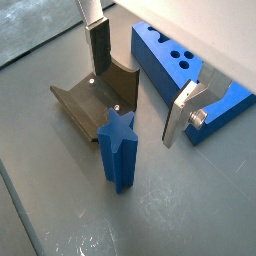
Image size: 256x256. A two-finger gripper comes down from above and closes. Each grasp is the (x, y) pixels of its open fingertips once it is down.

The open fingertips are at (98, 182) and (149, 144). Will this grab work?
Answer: Yes

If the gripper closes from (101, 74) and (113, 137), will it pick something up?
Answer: No

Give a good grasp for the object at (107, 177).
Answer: [[90, 149], [143, 144]]

